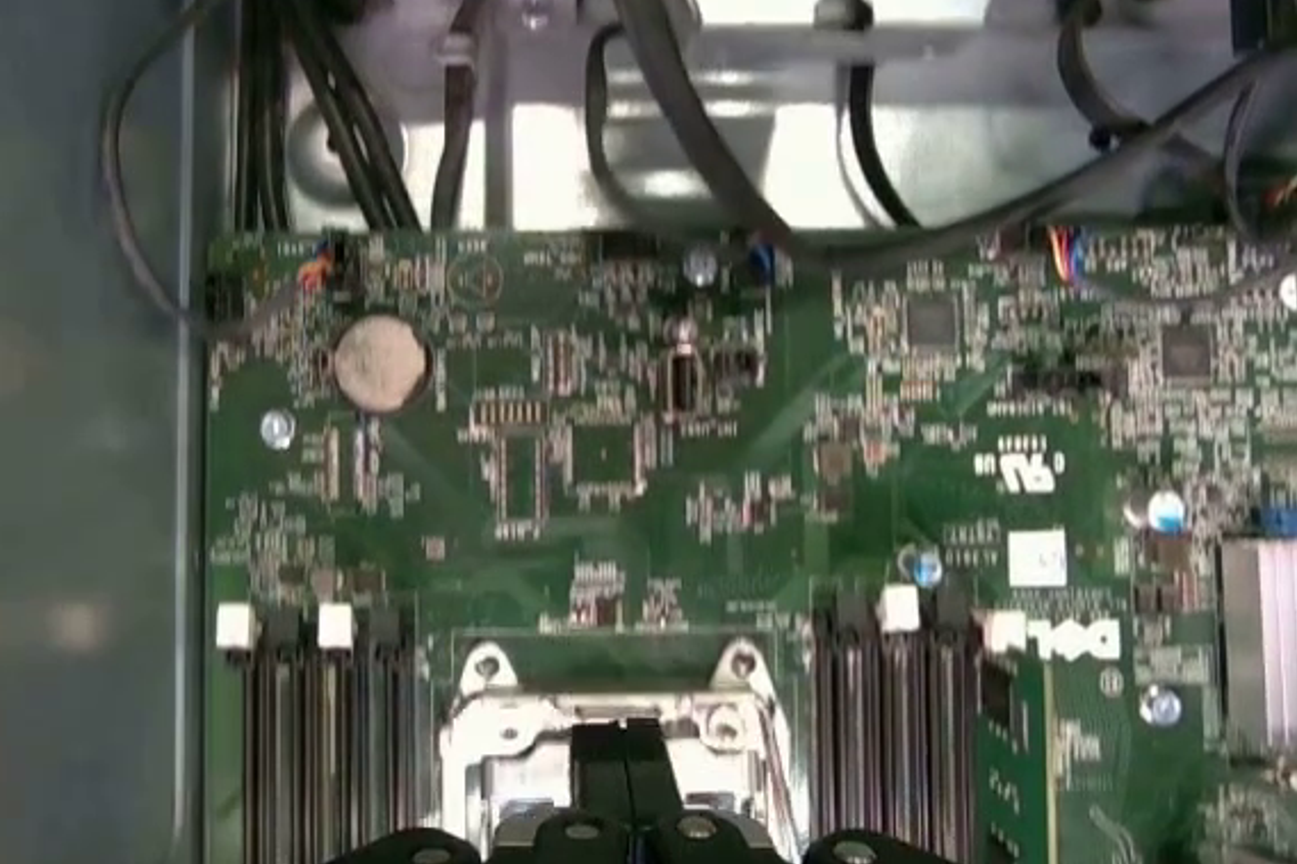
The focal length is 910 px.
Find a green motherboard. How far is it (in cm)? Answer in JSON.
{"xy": [944, 500], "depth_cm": 20.1}
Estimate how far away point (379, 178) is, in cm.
21.4
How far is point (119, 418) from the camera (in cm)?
17.0
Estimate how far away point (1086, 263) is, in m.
0.20
